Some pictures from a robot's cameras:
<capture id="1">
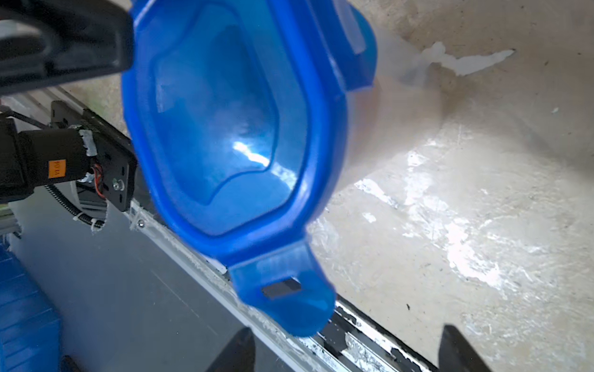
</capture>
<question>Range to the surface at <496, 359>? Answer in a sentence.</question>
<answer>The surface at <496, 359> appears at a camera distance of 19.9 cm.</answer>
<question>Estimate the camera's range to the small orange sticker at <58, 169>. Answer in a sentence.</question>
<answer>The small orange sticker at <58, 169> appears at a camera distance of 42.7 cm.</answer>
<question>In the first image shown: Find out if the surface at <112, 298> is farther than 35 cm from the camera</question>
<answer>Yes.</answer>
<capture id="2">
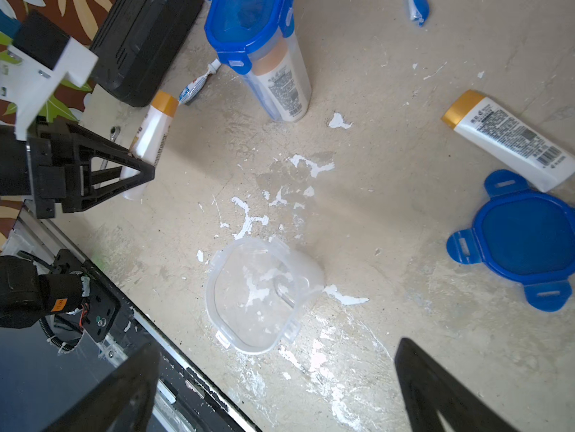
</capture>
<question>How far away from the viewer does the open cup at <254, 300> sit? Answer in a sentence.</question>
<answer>The estimated depth of the open cup at <254, 300> from the camera is 33.2 cm.</answer>
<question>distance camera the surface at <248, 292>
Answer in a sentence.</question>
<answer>The camera sees the surface at <248, 292> at a depth of 33.7 cm.</answer>
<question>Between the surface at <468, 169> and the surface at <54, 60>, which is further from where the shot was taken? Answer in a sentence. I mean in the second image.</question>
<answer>Of the surface at <54, 60> and the surface at <468, 169>, the one with the larger depth is the surface at <468, 169>.</answer>
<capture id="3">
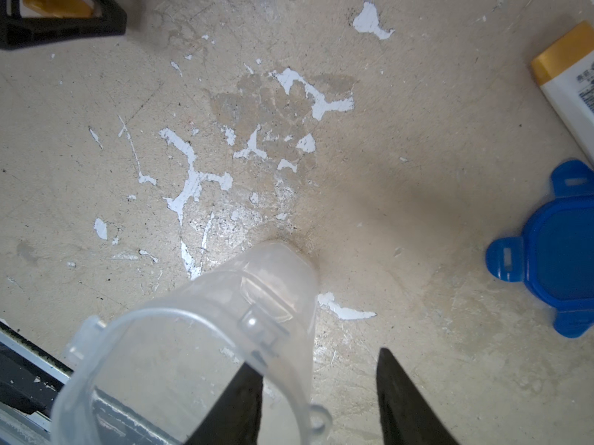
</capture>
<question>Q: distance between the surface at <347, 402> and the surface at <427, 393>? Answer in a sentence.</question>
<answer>A string stretched from the surface at <347, 402> to the surface at <427, 393> would measure 7.0 cm.</answer>
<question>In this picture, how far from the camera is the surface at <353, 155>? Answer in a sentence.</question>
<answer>The surface at <353, 155> appears at a camera distance of 19.8 cm.</answer>
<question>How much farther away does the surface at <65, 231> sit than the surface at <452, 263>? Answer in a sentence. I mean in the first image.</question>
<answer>Measured from the camera, the surface at <65, 231> sits behind the surface at <452, 263> by 36.9 cm.</answer>
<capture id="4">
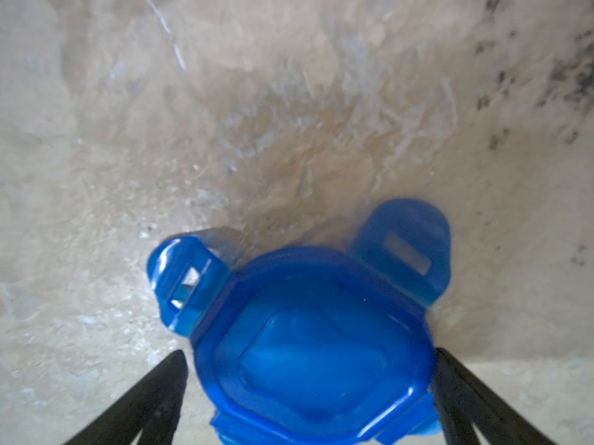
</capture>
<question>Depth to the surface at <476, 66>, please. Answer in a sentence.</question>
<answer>From the viewpoint of this photo, the surface at <476, 66> is 6.4 cm away.</answer>
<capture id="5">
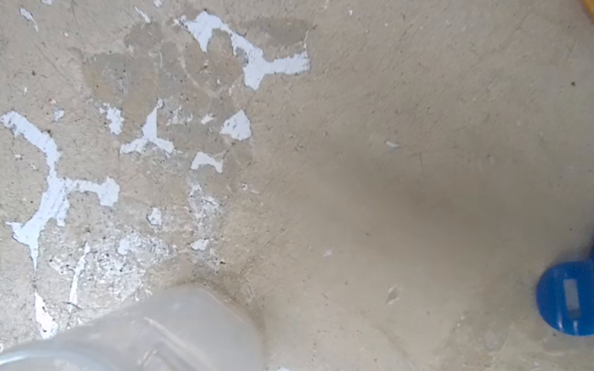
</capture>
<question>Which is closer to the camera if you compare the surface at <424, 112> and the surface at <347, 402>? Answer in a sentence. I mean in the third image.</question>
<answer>Between the surface at <424, 112> and the surface at <347, 402>, the one closer to the camera is the surface at <424, 112>.</answer>
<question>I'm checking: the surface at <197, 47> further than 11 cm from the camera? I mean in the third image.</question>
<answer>Yes.</answer>
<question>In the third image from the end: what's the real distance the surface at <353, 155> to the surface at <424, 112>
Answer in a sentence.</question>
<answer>A straight line from the surface at <353, 155> to the surface at <424, 112> would be 6.2 cm long.</answer>
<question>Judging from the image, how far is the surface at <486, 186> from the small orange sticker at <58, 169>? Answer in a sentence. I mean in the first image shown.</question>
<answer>The distance from the surface at <486, 186> to the small orange sticker at <58, 169> is 46.5 cm.</answer>
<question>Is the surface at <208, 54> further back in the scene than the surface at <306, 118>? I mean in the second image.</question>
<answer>Yes.</answer>
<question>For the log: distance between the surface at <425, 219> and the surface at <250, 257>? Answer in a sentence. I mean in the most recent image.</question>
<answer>The 3D distance between the surface at <425, 219> and the surface at <250, 257> comes to 8.9 cm.</answer>
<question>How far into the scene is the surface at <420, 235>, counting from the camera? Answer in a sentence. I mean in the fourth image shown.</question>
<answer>The surface at <420, 235> appears at a camera distance of 7.8 cm.</answer>
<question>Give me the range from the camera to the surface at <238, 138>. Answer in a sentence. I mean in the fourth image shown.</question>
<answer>Along the camera's viewing axis, the surface at <238, 138> is 7.4 cm out.</answer>
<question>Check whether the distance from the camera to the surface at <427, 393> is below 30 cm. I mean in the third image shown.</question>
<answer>Yes.</answer>
